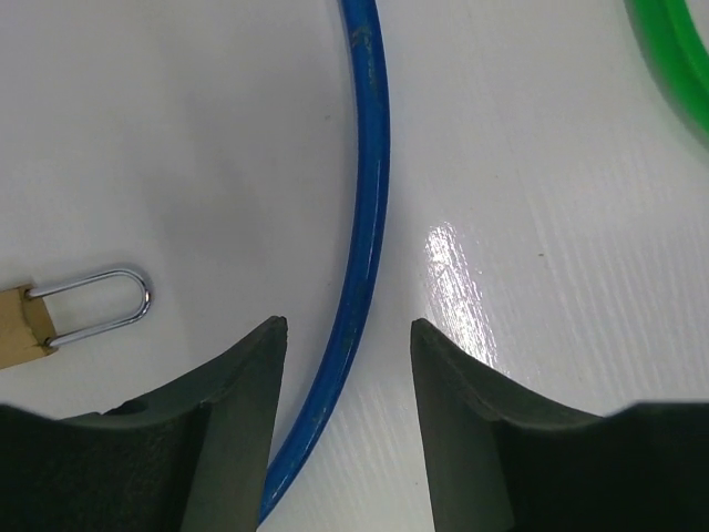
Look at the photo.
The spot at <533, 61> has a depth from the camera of 6.1 inches.
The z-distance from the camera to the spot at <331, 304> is 6.8 inches.
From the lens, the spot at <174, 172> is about 6.6 inches away.
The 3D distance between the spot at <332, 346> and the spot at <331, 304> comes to 0.7 inches.
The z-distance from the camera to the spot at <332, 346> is 6.6 inches.
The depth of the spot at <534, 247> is 6.5 inches.
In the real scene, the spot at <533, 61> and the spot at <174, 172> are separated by 5.5 inches, point to point.
